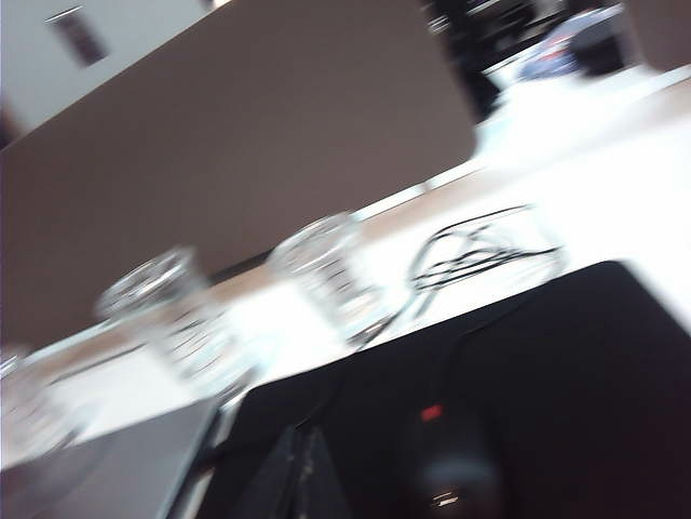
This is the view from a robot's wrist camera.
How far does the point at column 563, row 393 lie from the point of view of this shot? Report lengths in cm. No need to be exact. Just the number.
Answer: 30
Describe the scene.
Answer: A blurry, tilted view shows a bright white desk with clear glass-like containers standing in a row in front of a brown panel. A black mat lies in the foreground with a dark computer mouse on it, and a thin black cable is bunched up behind the mat. Part of a flat grey object is visible at the lower left.
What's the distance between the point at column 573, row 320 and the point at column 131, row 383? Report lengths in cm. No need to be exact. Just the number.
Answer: 56
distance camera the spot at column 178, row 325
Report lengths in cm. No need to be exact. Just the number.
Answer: 45
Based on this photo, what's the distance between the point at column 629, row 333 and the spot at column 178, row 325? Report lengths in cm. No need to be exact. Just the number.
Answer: 36
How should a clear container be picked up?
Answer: Gently by its sides, keeping it upright.
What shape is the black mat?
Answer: It is a flat rectangle with rounded corners.
